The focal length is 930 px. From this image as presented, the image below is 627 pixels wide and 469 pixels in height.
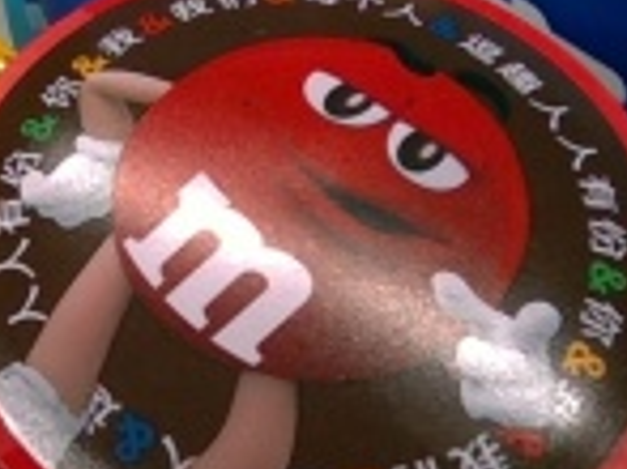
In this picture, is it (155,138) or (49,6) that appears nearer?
(155,138)

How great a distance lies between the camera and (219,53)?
0.09 meters

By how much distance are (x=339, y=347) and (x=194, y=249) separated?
14 millimetres

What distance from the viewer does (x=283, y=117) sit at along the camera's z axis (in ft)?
0.28

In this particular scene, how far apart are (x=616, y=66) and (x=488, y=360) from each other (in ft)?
0.26

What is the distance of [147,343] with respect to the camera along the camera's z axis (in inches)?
2.86

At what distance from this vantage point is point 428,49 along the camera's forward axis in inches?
3.60

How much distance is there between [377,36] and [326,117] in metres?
0.01

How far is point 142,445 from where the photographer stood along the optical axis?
0.07 meters

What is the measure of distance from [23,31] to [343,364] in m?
0.17

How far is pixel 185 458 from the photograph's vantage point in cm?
6.9

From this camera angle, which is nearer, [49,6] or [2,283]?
[2,283]

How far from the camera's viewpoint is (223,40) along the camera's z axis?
0.293ft

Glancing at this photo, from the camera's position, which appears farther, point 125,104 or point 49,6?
point 49,6

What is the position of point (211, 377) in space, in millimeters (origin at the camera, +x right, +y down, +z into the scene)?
(-8, 11, 72)

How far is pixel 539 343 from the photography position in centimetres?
7.7

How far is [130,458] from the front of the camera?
6.8 centimetres

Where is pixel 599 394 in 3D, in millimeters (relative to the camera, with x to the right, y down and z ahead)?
(22, 12, 75)

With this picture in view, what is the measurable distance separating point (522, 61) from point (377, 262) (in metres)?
0.03

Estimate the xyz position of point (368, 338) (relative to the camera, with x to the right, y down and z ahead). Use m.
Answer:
(0.004, 0.008, 0.075)
